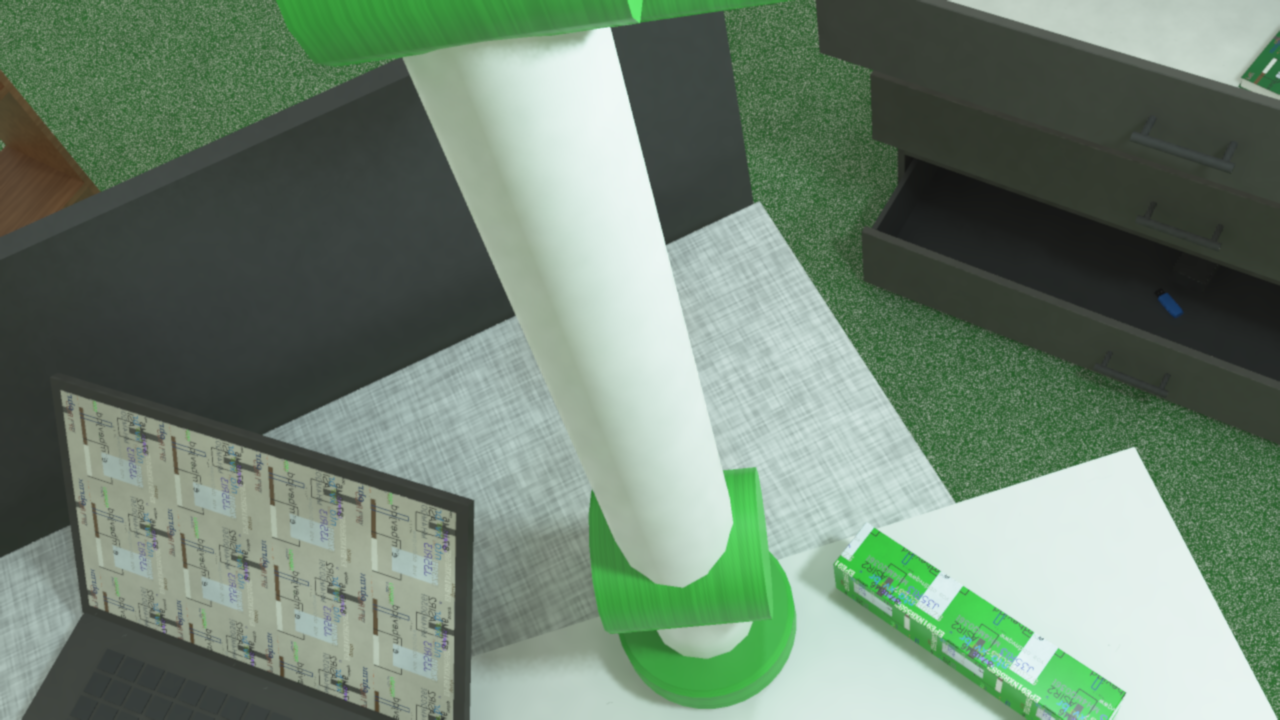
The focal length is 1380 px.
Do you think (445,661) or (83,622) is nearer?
(445,661)

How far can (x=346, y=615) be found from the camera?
37.81 inches

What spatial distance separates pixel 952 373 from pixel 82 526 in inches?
53.28

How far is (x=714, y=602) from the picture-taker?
84.2 cm

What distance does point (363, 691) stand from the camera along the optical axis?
985 mm

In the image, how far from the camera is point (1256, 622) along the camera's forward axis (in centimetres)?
180.2

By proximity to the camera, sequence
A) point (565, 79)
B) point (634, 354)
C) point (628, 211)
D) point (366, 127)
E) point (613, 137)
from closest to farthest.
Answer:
1. point (565, 79)
2. point (613, 137)
3. point (628, 211)
4. point (634, 354)
5. point (366, 127)

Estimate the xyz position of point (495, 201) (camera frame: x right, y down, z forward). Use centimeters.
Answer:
(-5.5, -6.0, 52.4)

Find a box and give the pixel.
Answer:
[971,633]

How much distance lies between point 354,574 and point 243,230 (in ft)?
0.90

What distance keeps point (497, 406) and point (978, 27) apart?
2.238 feet

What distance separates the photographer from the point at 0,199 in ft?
6.48

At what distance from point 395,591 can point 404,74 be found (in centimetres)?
36.0

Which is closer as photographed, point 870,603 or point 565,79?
point 565,79

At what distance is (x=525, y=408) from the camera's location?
1119 mm

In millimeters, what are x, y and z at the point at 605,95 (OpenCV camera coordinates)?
(-12, -96, 500)

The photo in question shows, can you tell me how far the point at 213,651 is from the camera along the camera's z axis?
103.4cm

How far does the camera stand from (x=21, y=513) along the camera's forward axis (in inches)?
46.06
